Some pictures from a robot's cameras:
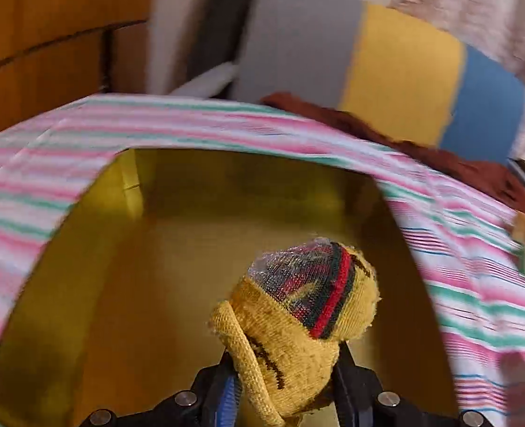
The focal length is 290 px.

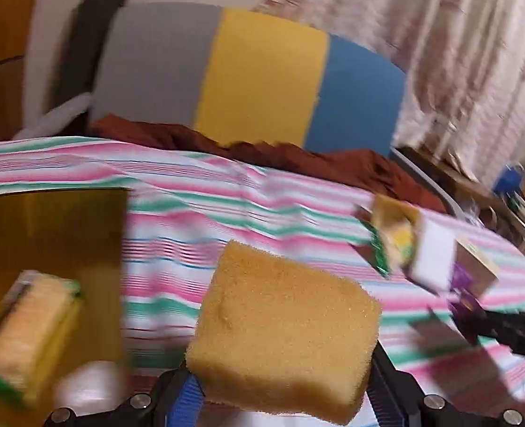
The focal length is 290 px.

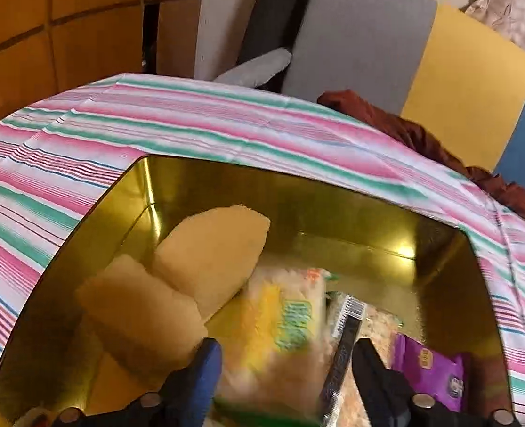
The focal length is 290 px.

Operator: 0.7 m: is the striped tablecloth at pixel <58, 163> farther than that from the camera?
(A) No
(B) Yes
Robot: (A)
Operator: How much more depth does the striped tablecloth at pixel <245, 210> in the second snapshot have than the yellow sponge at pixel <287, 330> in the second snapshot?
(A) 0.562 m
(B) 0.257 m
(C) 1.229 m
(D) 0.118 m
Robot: (B)
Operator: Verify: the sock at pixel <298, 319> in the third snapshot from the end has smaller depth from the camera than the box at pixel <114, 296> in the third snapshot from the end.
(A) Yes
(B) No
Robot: (A)
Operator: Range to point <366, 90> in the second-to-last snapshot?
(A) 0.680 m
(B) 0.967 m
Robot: (B)
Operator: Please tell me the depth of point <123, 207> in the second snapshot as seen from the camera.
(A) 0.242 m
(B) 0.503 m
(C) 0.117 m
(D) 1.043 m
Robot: (A)
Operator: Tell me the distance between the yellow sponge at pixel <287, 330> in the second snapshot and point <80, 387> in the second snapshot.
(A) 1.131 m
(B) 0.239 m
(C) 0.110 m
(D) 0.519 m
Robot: (C)
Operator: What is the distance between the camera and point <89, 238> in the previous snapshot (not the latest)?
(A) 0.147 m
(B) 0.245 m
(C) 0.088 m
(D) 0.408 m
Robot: (B)
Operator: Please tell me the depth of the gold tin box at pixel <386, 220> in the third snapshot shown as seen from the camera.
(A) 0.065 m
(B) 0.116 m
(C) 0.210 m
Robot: (C)
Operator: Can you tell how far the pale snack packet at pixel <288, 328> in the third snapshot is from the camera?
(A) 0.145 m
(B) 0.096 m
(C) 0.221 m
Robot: (A)
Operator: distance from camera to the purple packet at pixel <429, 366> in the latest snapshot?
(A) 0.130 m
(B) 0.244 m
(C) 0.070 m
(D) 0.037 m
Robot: (A)
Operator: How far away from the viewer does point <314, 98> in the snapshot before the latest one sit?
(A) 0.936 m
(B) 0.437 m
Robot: (A)
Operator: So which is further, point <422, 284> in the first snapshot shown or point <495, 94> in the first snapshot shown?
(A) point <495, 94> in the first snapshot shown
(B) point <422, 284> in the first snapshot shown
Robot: (A)
